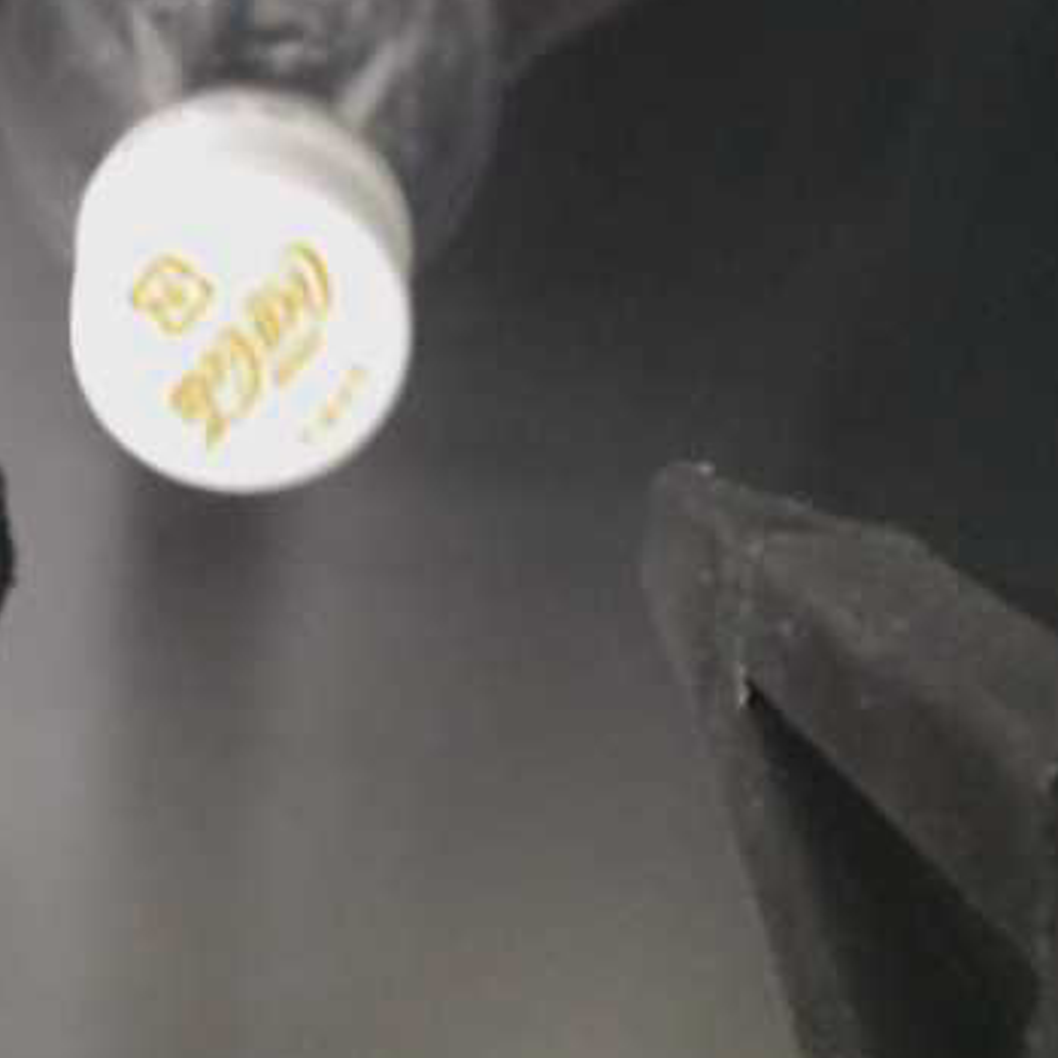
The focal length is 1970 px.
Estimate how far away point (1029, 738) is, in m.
0.09
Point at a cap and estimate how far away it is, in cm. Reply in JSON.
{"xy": [244, 319], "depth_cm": 17.4}
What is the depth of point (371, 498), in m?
0.40
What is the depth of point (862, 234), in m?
0.38
